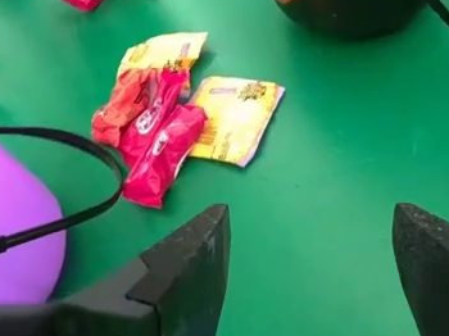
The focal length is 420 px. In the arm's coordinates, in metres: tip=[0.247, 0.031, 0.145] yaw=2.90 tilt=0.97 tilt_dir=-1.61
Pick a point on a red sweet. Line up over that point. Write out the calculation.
Red sweet: pixel (152, 176)
Where the gripper would land: (368, 330)
Offset right in the image ≈ -0.140 m
Offset up in the image ≈ 0.107 m
Image right, in the arm's axes = (cos(yaw), sin(yaw)) = (cos(2.90), sin(2.90)) = (-0.971, 0.239)
Image up, in the arm's axes = (-sin(yaw), cos(yaw)) = (-0.239, -0.971)
Move = offset right · image right + offset up · image up = -0.140 · (-0.971, 0.239) + 0.107 · (-0.239, -0.971) = (0.110, -0.137) m
Goal = tip + move = (0.247, 0.031) + (0.110, -0.137) = (0.357, -0.106) m
Distance to move = √(0.110² + (-0.137)²) = 0.176 m
Lined up to begin with (within 0.02 m)? 0.176 ≥ 0.02, so no
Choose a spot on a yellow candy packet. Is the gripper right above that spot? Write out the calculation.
Yellow candy packet: pixel (175, 48)
Where the gripper would land: (368, 330)
Offset right in the image ≈ -0.143 m
Offset up in the image ≈ 0.245 m
Image right, in the arm's axes = (cos(yaw), sin(yaw)) = (cos(2.90), sin(2.90)) = (-0.971, 0.239)
Image up, in the arm's axes = (-sin(yaw), cos(yaw)) = (-0.239, -0.971)
Move = offset right · image right + offset up · image up = -0.143 · (-0.971, 0.239) + 0.245 · (-0.239, -0.971) = (0.080, -0.272) m
Goal = tip + move = (0.247, 0.031) + (0.080, -0.272) = (0.327, -0.241) m
Distance to move = √(0.080² + (-0.272)²) = 0.284 m
Lined up (within 0.02 m)? 0.284 ≥ 0.02, so no
